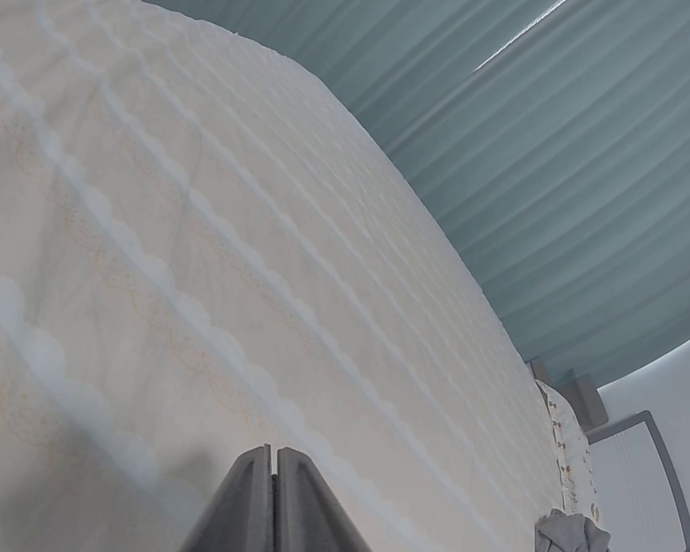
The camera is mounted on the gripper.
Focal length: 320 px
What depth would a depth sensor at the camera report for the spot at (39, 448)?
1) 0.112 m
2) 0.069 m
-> 2)
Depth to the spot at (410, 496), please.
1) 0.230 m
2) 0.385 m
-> 1)
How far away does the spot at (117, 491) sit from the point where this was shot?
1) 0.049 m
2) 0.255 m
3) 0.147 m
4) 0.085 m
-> 4)
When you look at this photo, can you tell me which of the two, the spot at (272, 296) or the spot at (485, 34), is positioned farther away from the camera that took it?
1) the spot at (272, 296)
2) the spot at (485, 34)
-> 2)
